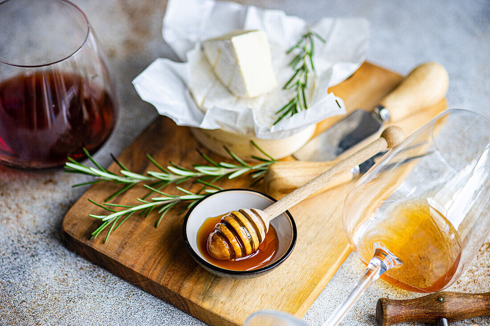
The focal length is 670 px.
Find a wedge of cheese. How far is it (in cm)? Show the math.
Pixel: (242, 62)
Opposite edges: (215, 38), (271, 90)
Span in the image = √((271 − 215)² + (90 − 38)²) = 76 px
Actual span ≈ 6.3 cm
Distance = focal length × actual span / span in the image = 670 × 6.3 / 76 = 55.5 cm
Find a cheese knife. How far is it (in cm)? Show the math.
Pixel: (308, 171)
Opposite edges: (263, 183), (431, 151)
Span in the image = √((431 − 263)² + (183 − 151)²) = 171 px
Actual span ≈ 13.4 cm
Distance = focal length × actual span / span in the image = 670 × 13.4 / 171 = 52.5 cm
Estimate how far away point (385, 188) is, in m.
0.475
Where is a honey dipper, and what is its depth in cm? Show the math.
Pixel: (257, 222)
Opposite edges: (210, 252), (401, 130)
Span in the image = √((401 − 210)² + (252 − 130)²) = 227 px
Actual span ≈ 15.8 cm
Distance = focal length × actual span / span in the image = 670 × 15.8 / 227 = 46.6 cm
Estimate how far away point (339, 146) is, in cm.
56.9
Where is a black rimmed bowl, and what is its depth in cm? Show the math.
Pixel: (229, 205)
Opposite edges: (184, 219), (295, 238)
Span in the image = √((295 − 184)² + (238 − 219)²) = 113 px
Actual span ≈ 8.3 cm
Distance = focal length × actual span / span in the image = 670 × 8.3 / 113 = 49.2 cm
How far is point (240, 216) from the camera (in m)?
0.463
